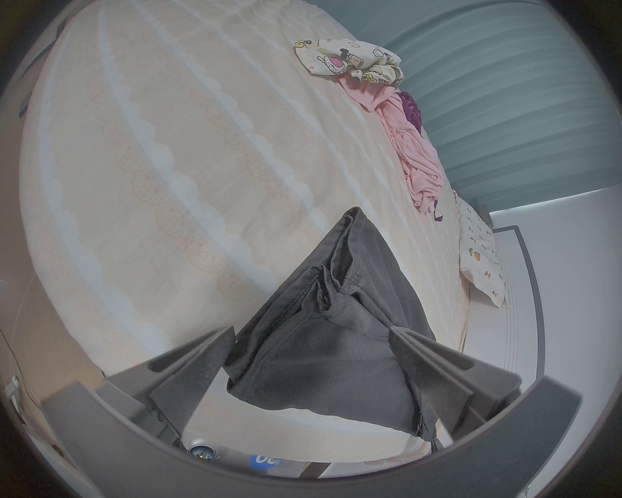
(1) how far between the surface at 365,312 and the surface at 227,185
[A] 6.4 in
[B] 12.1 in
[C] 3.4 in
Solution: A
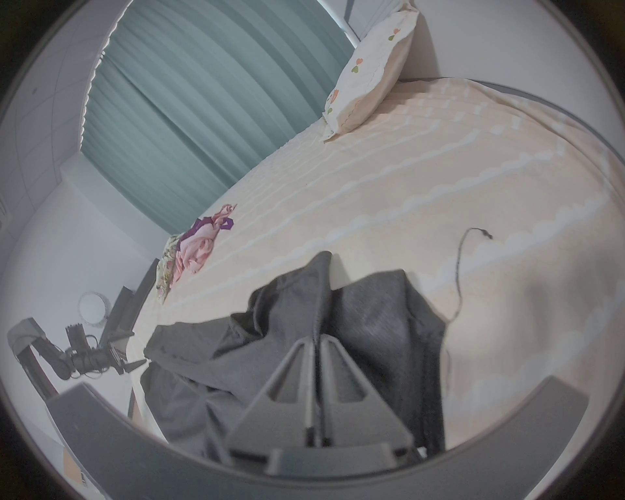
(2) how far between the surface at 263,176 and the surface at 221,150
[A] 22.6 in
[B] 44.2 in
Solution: B
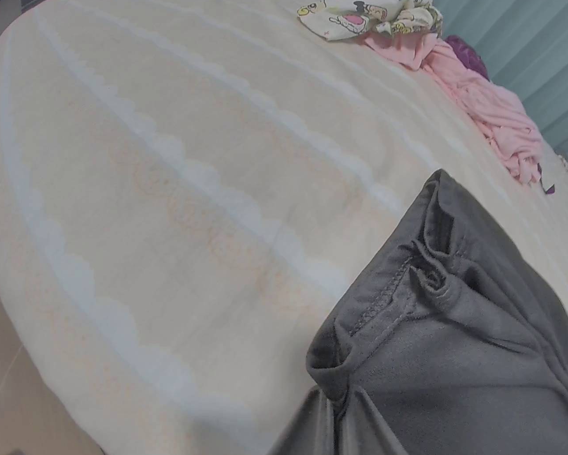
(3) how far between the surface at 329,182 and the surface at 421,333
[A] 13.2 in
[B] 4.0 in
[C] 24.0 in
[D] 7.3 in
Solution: B
